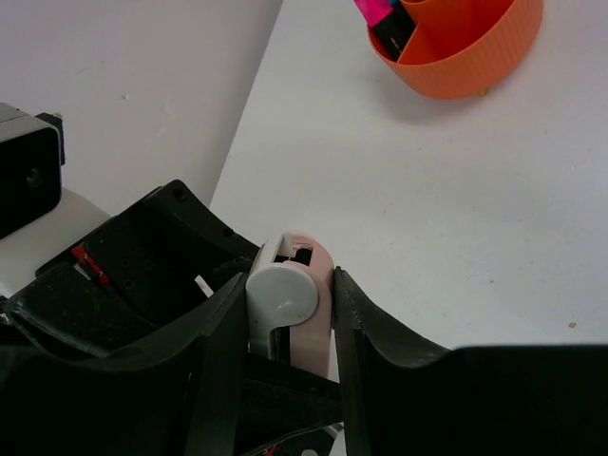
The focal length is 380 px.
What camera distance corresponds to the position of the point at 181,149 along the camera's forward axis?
2.073 feet

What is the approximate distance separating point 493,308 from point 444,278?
5.3 cm

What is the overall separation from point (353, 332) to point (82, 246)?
0.434 ft

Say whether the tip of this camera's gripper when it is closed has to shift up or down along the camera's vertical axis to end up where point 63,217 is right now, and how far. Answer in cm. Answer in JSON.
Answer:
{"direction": "up", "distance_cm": 2.5}

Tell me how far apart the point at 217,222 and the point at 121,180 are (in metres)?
0.456

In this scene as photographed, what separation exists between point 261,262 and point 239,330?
2.7 centimetres

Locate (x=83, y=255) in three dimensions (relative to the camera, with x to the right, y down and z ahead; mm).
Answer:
(-95, 10, 160)

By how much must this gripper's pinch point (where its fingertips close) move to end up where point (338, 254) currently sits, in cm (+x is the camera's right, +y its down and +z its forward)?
(4.6, 1.0, 31.9)

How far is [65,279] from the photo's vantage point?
135mm

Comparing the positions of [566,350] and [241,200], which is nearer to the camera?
[566,350]

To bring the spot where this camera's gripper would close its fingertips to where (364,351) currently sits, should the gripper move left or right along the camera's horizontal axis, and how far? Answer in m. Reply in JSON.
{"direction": "right", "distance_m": 0.017}

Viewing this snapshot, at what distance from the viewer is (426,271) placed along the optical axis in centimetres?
39.4

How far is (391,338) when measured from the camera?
0.080 metres

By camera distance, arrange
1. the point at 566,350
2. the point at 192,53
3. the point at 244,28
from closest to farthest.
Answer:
the point at 566,350
the point at 192,53
the point at 244,28

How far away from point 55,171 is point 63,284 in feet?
0.184

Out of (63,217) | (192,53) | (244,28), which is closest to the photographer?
(63,217)

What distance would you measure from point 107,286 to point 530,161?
36.1 centimetres

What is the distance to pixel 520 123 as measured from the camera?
35.9 centimetres

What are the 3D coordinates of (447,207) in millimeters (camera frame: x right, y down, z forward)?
(148, -24, 390)

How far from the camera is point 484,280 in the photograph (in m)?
0.356

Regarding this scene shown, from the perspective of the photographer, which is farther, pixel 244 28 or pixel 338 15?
pixel 244 28

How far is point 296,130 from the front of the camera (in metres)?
0.550

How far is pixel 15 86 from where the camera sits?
0.457 meters

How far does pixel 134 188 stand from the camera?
60.0 centimetres

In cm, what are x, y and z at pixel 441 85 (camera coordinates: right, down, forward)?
(13.0, -13.9, 35.7)

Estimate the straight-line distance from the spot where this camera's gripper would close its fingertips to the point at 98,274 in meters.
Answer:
0.085

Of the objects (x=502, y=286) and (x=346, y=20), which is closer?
(x=502, y=286)
